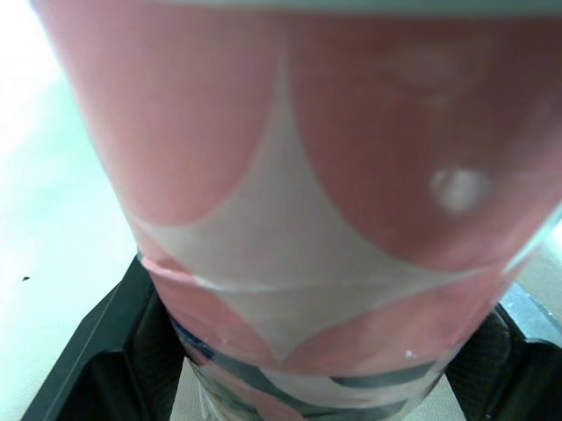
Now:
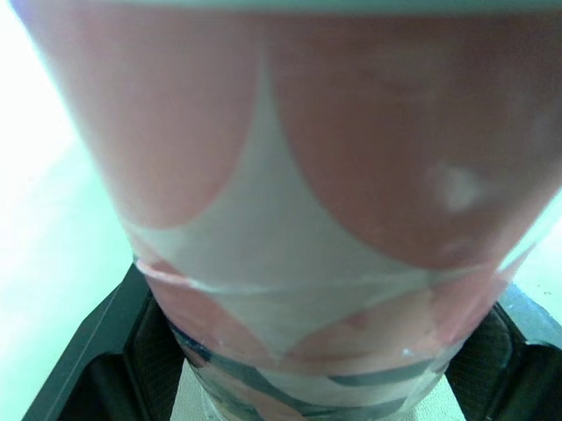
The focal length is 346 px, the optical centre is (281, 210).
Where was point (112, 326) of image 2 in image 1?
on the gripper
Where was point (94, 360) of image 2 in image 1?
on the gripper
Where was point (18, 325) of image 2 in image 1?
out of view
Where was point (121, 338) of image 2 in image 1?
on the gripper
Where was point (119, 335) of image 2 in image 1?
on the gripper
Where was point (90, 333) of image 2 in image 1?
on the gripper
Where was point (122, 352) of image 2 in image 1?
on the gripper
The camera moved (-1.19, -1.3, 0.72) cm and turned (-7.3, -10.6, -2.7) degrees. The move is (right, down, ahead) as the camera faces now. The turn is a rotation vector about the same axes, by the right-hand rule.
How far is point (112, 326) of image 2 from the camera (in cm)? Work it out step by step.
Match in image 1: it moves with the camera, so can't triangulate
Depth by eye ≈ 6.1 cm
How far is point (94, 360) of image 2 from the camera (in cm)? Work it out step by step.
Match in image 1: it moves with the camera, so can't triangulate
Depth by eye ≈ 5.7 cm
